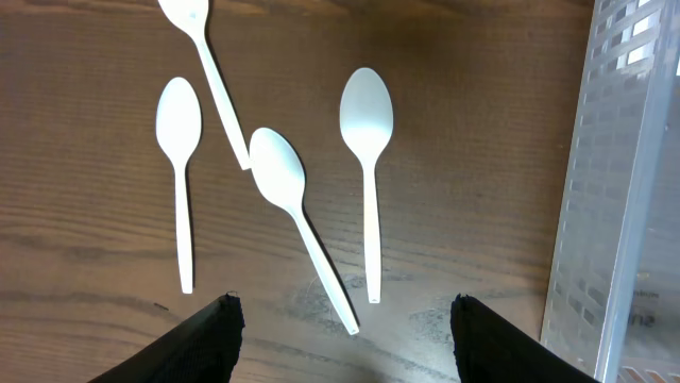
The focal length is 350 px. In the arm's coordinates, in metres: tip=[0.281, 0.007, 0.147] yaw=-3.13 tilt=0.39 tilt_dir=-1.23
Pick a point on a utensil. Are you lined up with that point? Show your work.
Utensil: pixel (367, 120)
Spot straight below the gripper: (370, 220)
Gap right in the picture ≈ -0.003 m
Gap up in the picture ≈ 0.071 m
Picture right, in the arm's axes = (cos(yaw), sin(yaw)) = (cos(-3.13), sin(-3.13)) = (-1.000, -0.012)
Picture up, in the arm's axes = (-sin(yaw), cos(yaw)) = (0.012, -1.000)
Move = gap right · picture right + gap up · picture up = -0.003 · (-1.000, -0.012) + 0.071 · (0.012, -1.000) = (0.004, -0.071) m
Goal = tip + move = (0.281, 0.007) + (0.004, -0.071) = (0.285, -0.064) m
Length of the move = √(0.004² + (-0.071)²) = 0.071 m
Lined up (within 0.02 m)? 0.071 ≥ 0.02, so no
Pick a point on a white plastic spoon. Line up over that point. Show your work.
White plastic spoon: pixel (177, 115)
Spot straight below the gripper: (370, 220)
Gap right in the picture ≈ -0.147 m
Gap up in the picture ≈ 0.077 m
Picture right, in the arm's axes = (cos(yaw), sin(yaw)) = (cos(-3.13), sin(-3.13)) = (-1.000, -0.012)
Picture up, in the arm's axes = (-sin(yaw), cos(yaw)) = (0.012, -1.000)
Move = gap right · picture right + gap up · picture up = -0.147 · (-1.000, -0.012) + 0.077 · (0.012, -1.000) = (0.148, -0.075) m
Goal = tip + move = (0.281, 0.007) + (0.148, -0.075) = (0.429, -0.068) m
Length of the move = √(0.148² + (-0.075)²) = 0.166 m
Lined up before the move (within 0.02 m)? 0.166 ≥ 0.02, so no
